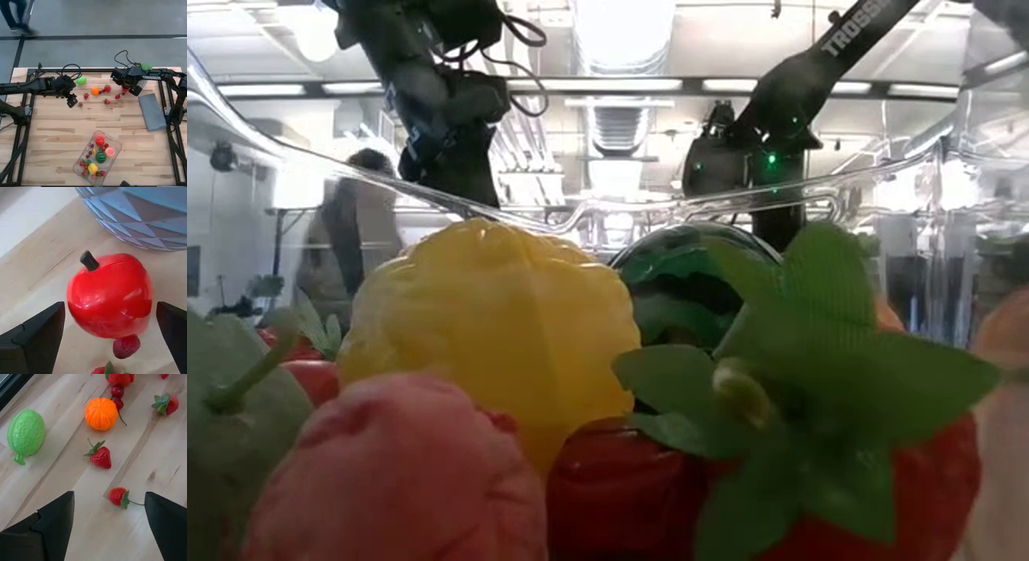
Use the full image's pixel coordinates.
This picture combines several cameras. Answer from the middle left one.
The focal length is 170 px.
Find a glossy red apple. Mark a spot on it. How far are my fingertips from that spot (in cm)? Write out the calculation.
Where the fingertips would meet: at (115, 308), depth: about 10.9 cm
Glossy red apple: at (109, 302), depth: about 8.6 cm
Forward = object depth - fingertip depth = 8.6 - 10.9 = -2.3 cm
Right of the fingertips: about -0.5 cm
Down from the fingertips: about -0.7 cm
Total distance = sqrt(forward^2 + right^2 + down^2) = sqrt((-2.3)^2 + (-0.5)^2 + (-0.7)^2) = 2.5 cm
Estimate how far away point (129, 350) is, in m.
0.109
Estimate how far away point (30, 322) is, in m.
0.074
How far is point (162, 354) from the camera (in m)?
0.148
